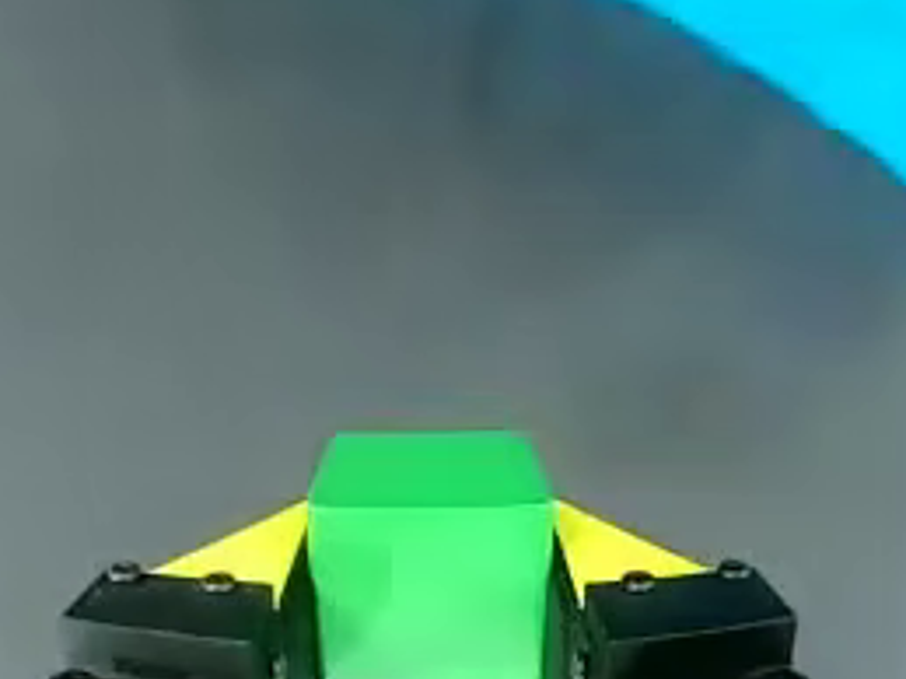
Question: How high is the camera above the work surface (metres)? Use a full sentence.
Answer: The camera is 0.152 m above the work surface.

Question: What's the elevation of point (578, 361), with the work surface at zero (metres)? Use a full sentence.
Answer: Point (578, 361) is 0.000 m above the work surface.

